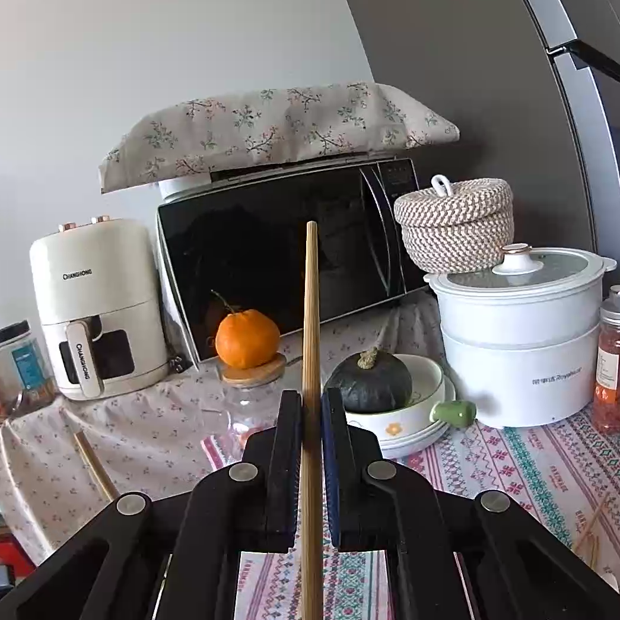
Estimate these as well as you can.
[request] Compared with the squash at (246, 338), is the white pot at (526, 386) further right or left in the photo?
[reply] right
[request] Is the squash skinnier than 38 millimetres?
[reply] no
